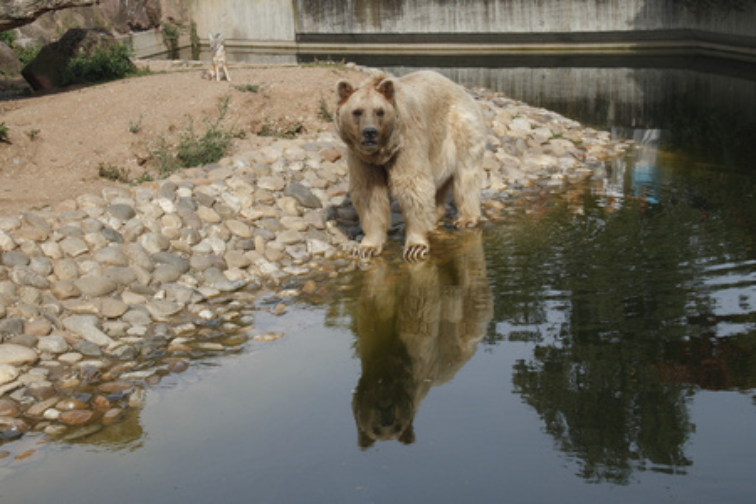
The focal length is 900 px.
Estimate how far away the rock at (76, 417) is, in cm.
656.6
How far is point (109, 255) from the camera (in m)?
8.883
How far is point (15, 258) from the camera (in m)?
8.398
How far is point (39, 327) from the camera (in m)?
7.682
